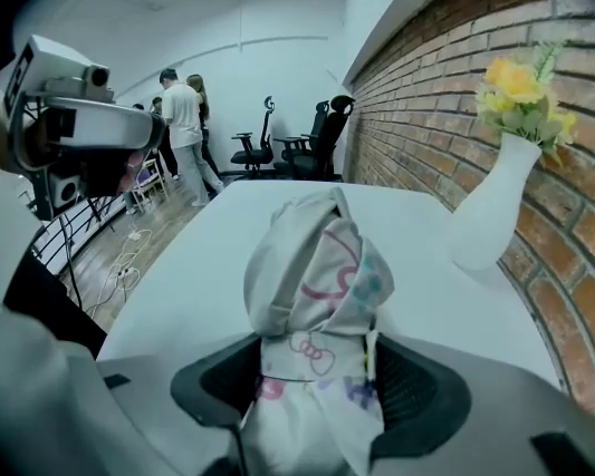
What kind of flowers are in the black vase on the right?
The vase on the right is white, not black, and it holds yellow flowers with green foliage.

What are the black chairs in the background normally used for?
Sitting on

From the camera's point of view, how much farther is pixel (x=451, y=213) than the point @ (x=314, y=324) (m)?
0.257 m.

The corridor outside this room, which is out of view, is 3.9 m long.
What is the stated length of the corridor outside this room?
The corridor is stated to be 3.9 m long.

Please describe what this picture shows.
A gripper holds a bundle of pale patterned fabric above a white table, with a vase of flowers beside a brick wall and people and black chairs in the background.

